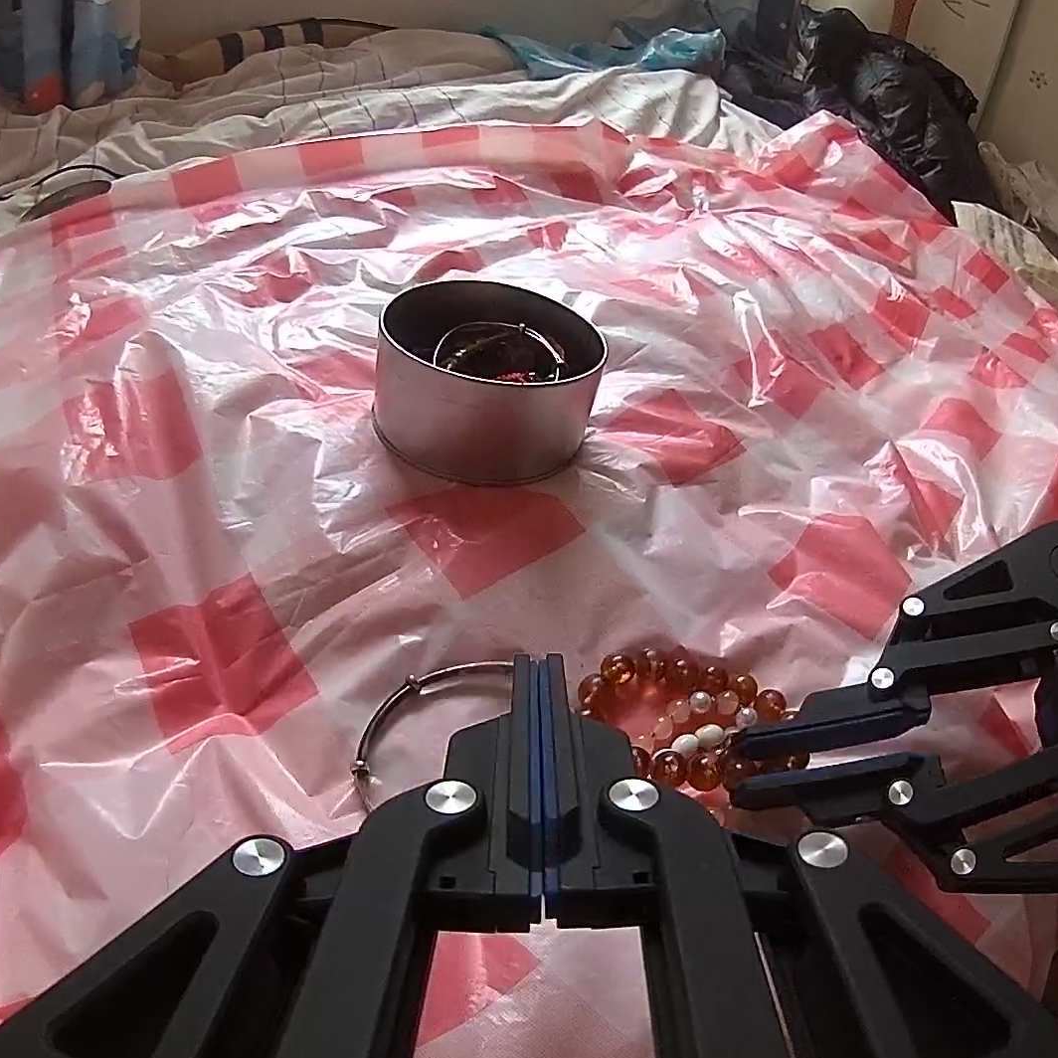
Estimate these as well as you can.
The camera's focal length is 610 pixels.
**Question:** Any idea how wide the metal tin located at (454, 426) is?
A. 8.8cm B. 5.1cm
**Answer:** A

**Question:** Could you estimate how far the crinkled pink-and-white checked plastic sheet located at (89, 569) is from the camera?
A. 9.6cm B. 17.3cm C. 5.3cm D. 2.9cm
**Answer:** B

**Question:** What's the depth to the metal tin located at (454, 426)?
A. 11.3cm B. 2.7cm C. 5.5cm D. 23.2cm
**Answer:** D

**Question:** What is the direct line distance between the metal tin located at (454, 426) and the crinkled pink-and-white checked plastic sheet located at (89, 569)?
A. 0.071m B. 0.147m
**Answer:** B

